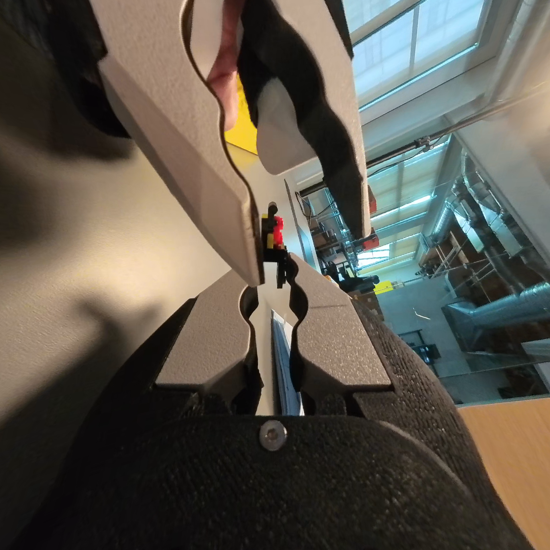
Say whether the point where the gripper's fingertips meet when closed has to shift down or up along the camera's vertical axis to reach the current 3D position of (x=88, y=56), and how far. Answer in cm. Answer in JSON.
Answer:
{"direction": "up", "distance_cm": 3.6}

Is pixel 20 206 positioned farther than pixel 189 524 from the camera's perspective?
Yes

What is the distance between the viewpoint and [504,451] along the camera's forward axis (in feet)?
1.121

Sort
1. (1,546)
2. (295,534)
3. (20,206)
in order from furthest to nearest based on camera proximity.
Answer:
(20,206), (1,546), (295,534)

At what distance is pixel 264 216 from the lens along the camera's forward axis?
0.137 metres

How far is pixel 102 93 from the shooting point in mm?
62

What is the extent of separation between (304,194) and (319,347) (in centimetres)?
84.4

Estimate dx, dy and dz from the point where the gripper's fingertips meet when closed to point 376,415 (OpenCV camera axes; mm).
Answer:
(26, 48, -96)

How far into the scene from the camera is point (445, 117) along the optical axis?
289.6cm

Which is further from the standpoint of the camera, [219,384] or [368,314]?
[368,314]

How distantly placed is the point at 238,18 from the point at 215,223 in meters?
0.099

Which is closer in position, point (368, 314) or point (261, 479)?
point (261, 479)

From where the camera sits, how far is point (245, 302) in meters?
0.097

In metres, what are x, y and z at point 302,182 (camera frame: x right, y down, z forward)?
(0.405, -1.350, 3.383)

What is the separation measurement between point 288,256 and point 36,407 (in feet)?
0.370

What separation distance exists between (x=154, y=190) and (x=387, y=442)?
0.180 meters

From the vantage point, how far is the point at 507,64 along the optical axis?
2.158m

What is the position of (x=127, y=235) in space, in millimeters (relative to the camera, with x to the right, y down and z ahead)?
(-82, -22, 129)

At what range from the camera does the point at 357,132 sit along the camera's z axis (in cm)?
8.3

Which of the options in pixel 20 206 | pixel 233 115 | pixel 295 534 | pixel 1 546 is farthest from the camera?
pixel 233 115

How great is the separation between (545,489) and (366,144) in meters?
3.484

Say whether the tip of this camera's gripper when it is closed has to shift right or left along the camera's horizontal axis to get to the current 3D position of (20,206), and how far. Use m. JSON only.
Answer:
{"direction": "left", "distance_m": 0.098}

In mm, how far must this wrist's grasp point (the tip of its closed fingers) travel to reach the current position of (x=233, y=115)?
88

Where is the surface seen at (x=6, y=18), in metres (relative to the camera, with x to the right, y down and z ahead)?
(-0.123, -0.118, 0.106)

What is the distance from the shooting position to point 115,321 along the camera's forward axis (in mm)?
108

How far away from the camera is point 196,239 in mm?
184

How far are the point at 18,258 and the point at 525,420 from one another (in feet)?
1.960
